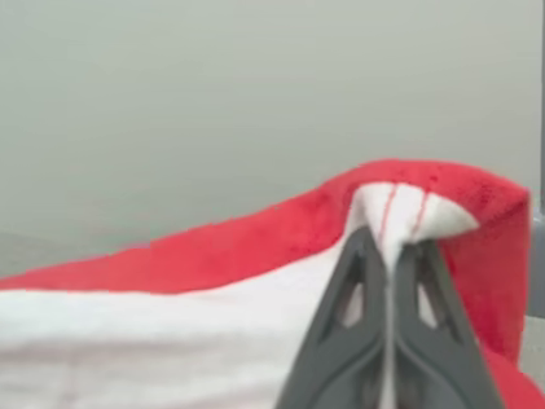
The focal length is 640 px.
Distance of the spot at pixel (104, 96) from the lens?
~78.7 cm
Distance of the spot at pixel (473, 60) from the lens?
~52.5 cm
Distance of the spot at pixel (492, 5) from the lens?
~49.0 cm
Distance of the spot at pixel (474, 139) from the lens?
~56.7 cm
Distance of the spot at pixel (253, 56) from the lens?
~64.2 cm
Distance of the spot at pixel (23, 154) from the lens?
~93.6 cm
